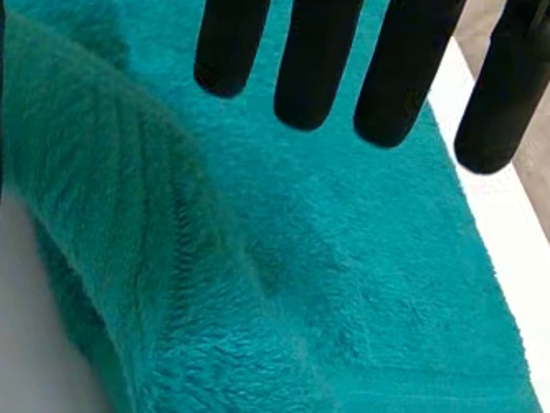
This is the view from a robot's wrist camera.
[INFO] 3D distance between the spot at (535, 119) and the spot at (17, 314): 58.5 cm
[INFO] the spot at (17, 314) z-depth: 13.6 cm
[INFO] the spot at (535, 119) range from camera: 62.8 cm
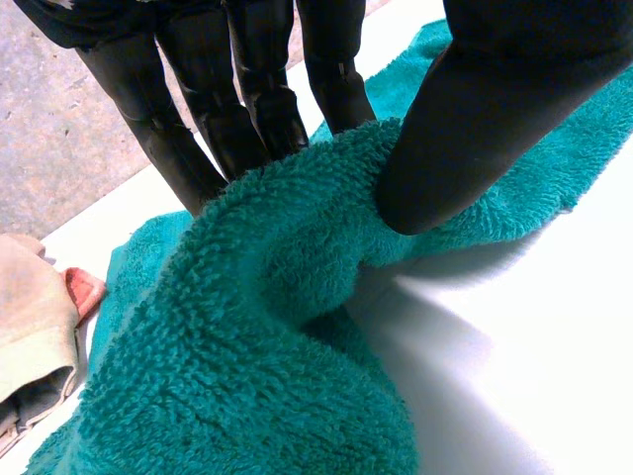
[INFO] 3D distance between the spot at (54, 75) and the spot at (519, 244): 60.4 cm
[INFO] the spot at (519, 244) z-depth: 15.9 cm
[INFO] the spot at (79, 245) range from camera: 46.1 cm
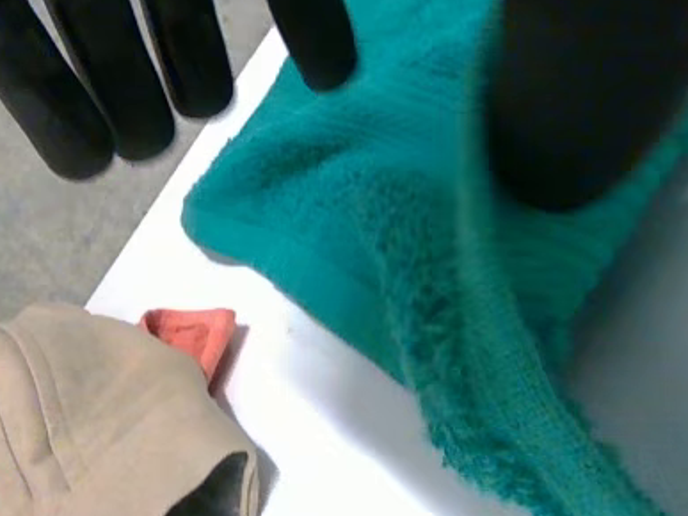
[INFO] 3D distance between the spot at (280, 490) and the spot at (48, 248): 44.6 cm
[INFO] the spot at (34, 367) z-depth: 26.0 cm
[INFO] the spot at (48, 248) range from camera: 56.4 cm
